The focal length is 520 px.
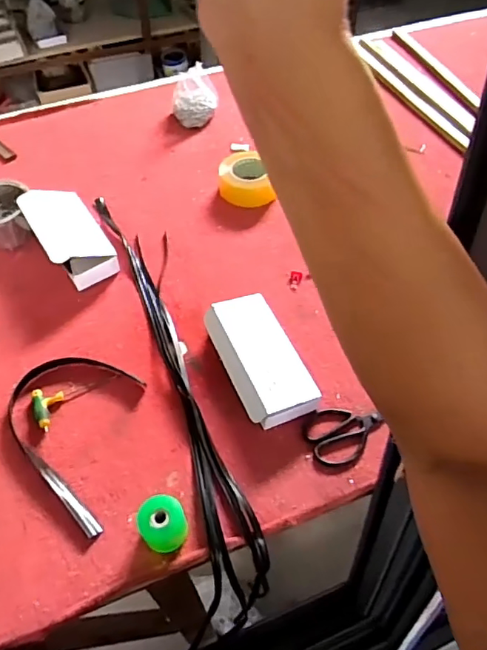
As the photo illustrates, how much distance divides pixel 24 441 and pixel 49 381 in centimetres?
11.0

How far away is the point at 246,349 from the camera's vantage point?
81.7 cm

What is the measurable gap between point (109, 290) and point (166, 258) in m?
0.131

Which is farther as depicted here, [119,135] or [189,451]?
[119,135]

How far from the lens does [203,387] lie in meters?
0.847

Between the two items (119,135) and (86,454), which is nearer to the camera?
(86,454)

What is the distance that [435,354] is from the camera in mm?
262

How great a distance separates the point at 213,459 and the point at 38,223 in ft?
1.849

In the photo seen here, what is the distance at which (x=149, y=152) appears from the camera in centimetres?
123.2

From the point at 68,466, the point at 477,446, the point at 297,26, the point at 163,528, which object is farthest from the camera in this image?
the point at 68,466

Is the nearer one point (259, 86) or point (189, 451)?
point (259, 86)

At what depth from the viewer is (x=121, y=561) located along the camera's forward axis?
67.7 cm

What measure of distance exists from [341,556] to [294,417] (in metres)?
0.728

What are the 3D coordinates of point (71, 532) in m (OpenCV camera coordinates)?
(-0.232, 0.280, 0.703)

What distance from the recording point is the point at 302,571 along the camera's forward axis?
1.364 m

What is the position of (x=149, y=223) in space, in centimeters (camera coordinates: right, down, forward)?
(-19.8, -21.4, 109.6)

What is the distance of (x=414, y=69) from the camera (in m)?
1.402

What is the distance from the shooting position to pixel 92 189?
46.81 inches

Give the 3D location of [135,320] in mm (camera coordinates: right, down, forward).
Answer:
(-194, -9, 933)

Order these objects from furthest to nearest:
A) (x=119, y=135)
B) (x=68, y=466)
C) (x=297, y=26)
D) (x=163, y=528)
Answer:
(x=119, y=135) > (x=68, y=466) > (x=163, y=528) > (x=297, y=26)

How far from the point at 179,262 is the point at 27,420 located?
0.405m

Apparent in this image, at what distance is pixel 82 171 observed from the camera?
1221mm
